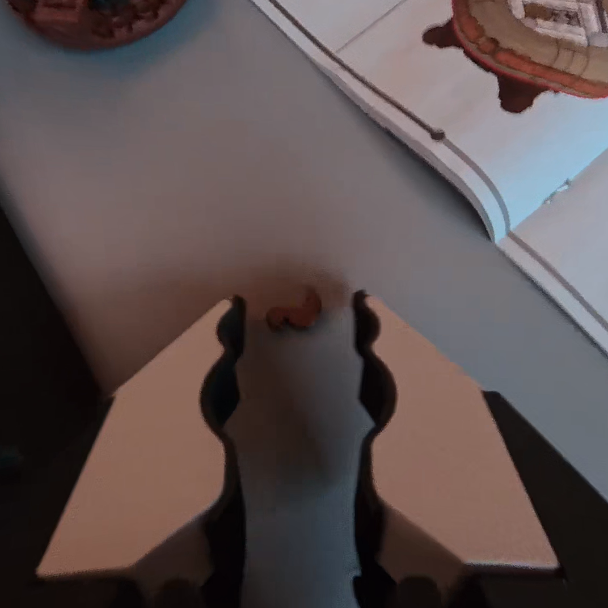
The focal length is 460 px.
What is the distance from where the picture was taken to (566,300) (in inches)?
6.16

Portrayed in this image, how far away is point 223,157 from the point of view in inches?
7.03

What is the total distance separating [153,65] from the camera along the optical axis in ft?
0.62

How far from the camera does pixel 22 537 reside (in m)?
0.06

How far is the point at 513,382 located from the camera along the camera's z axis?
0.15 meters

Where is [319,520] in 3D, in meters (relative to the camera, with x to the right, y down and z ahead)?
(0.005, 0.071, 0.143)

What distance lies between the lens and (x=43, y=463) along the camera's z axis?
133mm

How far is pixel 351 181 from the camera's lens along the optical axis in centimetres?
17.3

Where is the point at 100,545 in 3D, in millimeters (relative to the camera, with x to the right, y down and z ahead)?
(-29, 35, 63)

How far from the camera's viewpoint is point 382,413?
0.10 meters

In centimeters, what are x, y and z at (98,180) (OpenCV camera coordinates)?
(-7.8, -4.6, 17.9)

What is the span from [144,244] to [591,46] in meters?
0.17

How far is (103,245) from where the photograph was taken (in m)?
0.17
